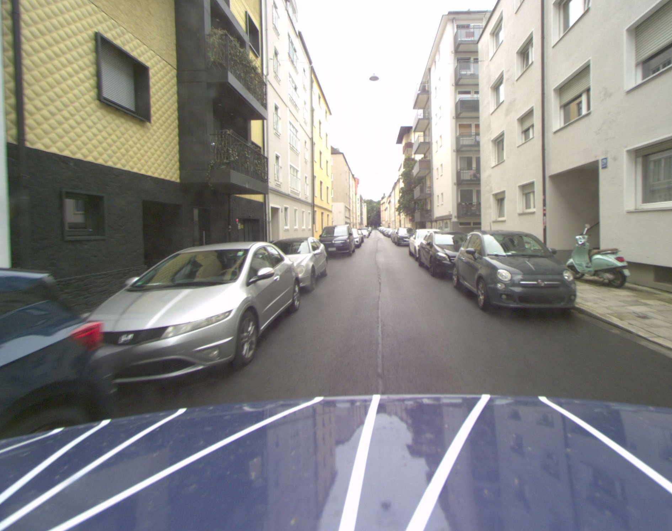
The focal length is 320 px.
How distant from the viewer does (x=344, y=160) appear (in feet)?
181

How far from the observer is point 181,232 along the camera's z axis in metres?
10.1

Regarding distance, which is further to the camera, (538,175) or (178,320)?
(538,175)

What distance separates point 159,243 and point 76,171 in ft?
11.8

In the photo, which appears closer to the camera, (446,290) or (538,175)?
(446,290)

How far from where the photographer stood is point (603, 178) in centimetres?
733

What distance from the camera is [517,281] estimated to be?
5.16m

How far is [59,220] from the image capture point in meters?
6.39

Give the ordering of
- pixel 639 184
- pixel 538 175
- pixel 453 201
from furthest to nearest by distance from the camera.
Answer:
1. pixel 453 201
2. pixel 538 175
3. pixel 639 184

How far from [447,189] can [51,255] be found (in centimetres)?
2655

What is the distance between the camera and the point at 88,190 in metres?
6.99

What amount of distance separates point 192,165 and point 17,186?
440 centimetres

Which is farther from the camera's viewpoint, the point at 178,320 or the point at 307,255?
the point at 307,255

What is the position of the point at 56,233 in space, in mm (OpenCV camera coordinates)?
(-4862, -605, 6399)

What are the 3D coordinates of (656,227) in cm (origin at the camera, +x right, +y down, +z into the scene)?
(667, -76, 587)

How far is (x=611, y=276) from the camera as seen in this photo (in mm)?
6362

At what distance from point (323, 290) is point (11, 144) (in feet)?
22.1

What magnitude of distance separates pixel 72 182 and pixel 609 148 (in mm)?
11767

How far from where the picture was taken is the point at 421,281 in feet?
32.2

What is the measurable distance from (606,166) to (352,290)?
727 centimetres

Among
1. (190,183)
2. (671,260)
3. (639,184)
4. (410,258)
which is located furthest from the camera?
(410,258)

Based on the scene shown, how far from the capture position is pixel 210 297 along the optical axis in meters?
4.26

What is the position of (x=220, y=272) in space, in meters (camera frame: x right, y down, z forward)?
(-2.12, 0.10, 6.53)
